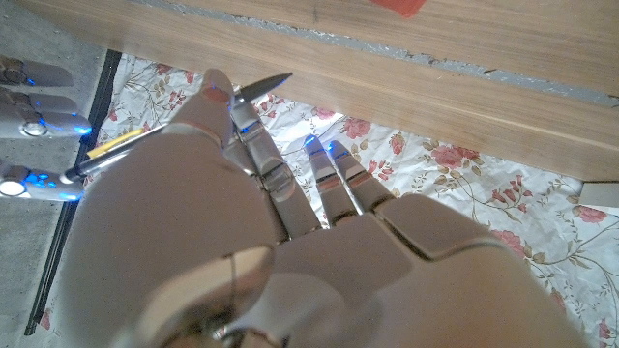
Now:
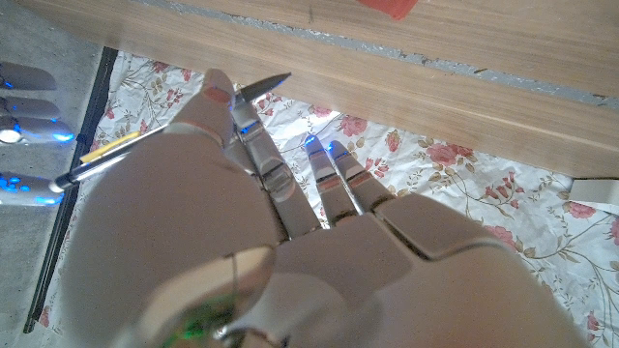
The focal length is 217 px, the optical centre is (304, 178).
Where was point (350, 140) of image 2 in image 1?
[354, 142]
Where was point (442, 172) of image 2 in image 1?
[448, 175]
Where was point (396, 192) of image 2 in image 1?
[399, 195]
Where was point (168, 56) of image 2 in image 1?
[171, 58]
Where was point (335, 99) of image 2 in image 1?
[338, 100]
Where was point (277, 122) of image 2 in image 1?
[279, 124]
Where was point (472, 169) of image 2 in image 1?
[478, 172]
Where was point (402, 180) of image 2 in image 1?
[407, 183]
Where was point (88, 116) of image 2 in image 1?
[91, 118]
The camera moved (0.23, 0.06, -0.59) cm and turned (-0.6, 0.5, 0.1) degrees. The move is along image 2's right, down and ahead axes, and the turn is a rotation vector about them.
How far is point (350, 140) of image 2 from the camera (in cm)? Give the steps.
Same point in image 1: (354, 142)
Lens distortion: small
With the camera's turn undone = (354, 142) rotated by (0.6, -0.5, -0.1) degrees = (352, 140)
Disparity in x = 352 - 350 = 2 px, too small to triangulate
Depth ~ 51.5 cm
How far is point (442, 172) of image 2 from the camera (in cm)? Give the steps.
Same point in image 1: (448, 175)
Lens distortion: small
With the camera's turn undone = (448, 175) rotated by (0.6, -0.5, -0.1) degrees = (445, 173)
Disparity in x = 445 - 442 = 3 px, too small to triangulate
Depth ~ 47.2 cm
